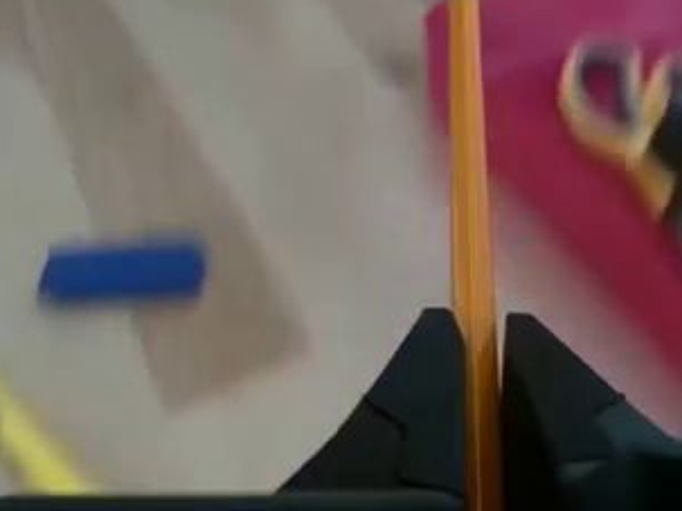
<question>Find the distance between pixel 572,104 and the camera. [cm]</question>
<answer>29.0</answer>
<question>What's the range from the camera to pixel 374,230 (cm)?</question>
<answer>26.0</answer>
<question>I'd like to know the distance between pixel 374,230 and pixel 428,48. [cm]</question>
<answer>11.5</answer>
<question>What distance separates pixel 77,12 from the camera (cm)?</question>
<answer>36.3</answer>
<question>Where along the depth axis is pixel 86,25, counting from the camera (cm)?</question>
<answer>35.4</answer>
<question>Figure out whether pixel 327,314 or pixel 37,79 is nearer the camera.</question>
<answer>pixel 327,314</answer>
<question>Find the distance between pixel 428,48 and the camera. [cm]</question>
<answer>33.0</answer>
